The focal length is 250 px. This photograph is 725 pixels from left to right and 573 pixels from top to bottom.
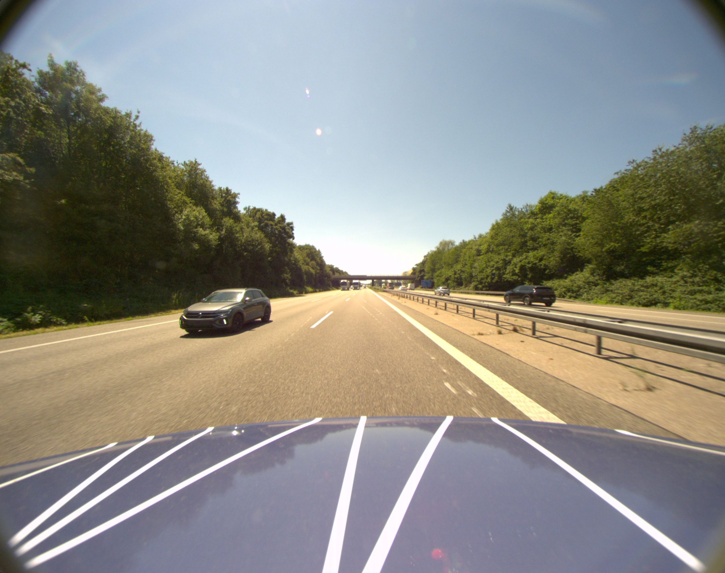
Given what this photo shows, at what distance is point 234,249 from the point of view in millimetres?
33078

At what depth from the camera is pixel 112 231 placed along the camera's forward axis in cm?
1731

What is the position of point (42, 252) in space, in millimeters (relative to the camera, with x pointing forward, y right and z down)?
(13991, -17687, -2040)

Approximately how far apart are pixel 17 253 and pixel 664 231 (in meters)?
49.5

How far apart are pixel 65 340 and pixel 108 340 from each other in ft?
5.71

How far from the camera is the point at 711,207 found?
2201 centimetres

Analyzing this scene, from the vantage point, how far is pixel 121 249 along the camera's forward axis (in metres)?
17.5

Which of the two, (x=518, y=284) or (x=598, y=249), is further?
(x=518, y=284)

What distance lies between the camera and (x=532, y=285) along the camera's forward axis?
43032mm

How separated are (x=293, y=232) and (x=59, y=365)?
47.5 meters

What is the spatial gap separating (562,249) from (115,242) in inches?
1994

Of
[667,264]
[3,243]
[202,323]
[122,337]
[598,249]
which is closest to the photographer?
[202,323]

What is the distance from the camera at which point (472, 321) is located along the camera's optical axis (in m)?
10.9

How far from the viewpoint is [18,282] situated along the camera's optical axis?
43.2 ft

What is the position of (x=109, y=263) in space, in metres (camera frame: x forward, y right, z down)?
(20.78, -20.78, -2.12)

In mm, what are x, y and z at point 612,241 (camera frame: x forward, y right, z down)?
(29414, 28743, -5498)

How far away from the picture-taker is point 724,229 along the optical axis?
21.1 meters

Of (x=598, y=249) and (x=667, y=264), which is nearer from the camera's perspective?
(x=667, y=264)

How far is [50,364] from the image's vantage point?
6046 mm

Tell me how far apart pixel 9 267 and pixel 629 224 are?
5312 cm

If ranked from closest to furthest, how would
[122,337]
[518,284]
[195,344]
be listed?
[195,344]
[122,337]
[518,284]

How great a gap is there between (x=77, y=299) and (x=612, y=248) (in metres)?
46.6

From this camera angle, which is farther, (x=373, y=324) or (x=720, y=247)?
(x=720, y=247)
